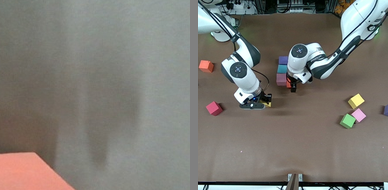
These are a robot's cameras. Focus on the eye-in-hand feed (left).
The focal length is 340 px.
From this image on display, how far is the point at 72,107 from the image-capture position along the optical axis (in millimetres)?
201

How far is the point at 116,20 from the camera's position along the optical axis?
0.641ft

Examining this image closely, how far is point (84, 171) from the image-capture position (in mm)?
208

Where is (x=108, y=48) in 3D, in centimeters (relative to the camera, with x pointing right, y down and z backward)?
(0.7, -2.5, -19.7)

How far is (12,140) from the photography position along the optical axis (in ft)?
0.657

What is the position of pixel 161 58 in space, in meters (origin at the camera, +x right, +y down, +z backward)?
(0.037, -0.020, -0.201)

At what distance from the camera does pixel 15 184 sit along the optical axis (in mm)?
156

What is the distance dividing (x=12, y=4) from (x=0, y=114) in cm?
6.2

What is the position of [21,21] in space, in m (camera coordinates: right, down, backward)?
(-0.041, -0.040, -0.190)

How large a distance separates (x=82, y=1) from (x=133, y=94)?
0.060 m

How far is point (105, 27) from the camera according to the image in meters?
0.195

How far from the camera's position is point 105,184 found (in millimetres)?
210

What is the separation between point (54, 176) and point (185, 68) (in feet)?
0.319

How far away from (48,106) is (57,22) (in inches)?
1.88

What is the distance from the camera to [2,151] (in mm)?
201

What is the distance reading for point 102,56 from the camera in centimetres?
19.8

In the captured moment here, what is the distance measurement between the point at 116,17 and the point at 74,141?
0.247 feet

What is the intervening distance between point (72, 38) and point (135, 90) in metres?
0.047
